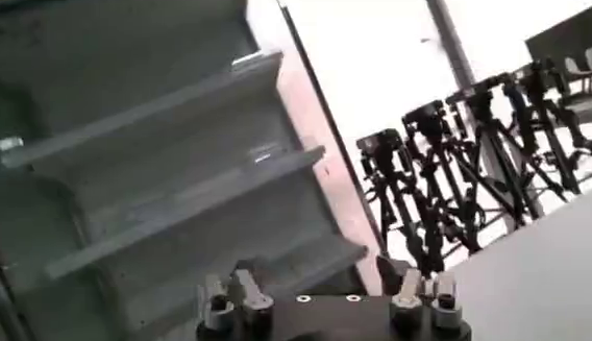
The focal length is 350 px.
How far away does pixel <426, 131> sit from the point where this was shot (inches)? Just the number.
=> 55.7
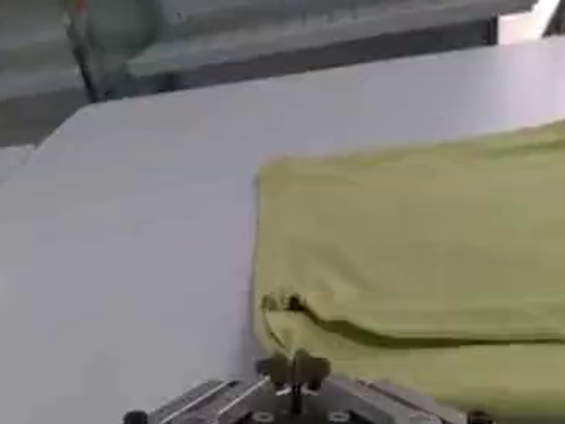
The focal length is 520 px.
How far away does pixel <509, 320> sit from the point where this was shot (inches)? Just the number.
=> 9.9
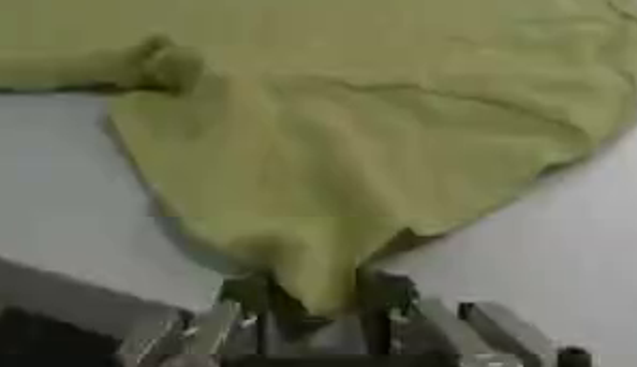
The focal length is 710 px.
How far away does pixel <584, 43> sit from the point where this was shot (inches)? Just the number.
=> 13.8
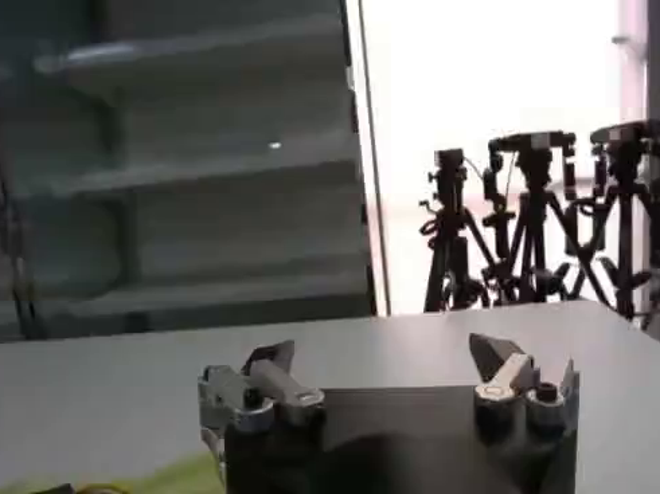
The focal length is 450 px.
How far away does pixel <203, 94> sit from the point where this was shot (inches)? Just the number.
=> 64.1
